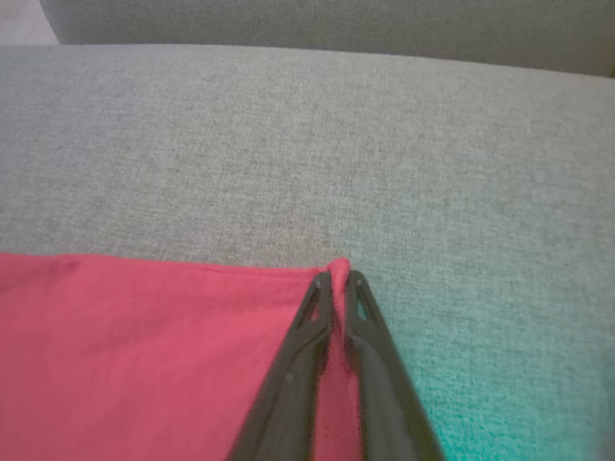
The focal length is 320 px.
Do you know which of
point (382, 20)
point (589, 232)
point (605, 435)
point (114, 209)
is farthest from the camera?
point (382, 20)

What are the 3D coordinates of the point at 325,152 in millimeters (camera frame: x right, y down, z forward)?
(7, -31, 127)

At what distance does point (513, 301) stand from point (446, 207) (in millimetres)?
39

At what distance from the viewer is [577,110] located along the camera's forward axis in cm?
13.1

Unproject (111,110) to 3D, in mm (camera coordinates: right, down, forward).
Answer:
(-87, -53, 150)

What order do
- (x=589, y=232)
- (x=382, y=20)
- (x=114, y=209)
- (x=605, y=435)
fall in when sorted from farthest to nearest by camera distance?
(x=382, y=20), (x=114, y=209), (x=589, y=232), (x=605, y=435)

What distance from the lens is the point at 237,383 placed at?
0.087 meters

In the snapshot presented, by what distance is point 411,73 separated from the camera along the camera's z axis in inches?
5.95

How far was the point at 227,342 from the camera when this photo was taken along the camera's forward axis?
0.093 meters

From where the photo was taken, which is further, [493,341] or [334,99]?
[334,99]

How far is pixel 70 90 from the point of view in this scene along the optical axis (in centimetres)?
16.2

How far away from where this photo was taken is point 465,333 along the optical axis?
0.299 ft

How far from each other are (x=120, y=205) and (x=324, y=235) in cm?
7.8

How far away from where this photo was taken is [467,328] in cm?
9.2

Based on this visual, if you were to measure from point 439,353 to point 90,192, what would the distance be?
0.140 meters

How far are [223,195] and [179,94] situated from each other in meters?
0.063

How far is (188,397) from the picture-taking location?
0.087 metres

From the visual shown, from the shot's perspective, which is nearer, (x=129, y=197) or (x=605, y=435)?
(x=605, y=435)

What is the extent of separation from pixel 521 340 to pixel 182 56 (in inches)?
7.71

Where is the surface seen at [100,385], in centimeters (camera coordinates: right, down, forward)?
(-5.9, 4.5, 9.1)

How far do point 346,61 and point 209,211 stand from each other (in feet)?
0.336

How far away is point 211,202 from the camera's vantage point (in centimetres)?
12.1

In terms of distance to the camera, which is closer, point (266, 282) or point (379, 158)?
point (266, 282)
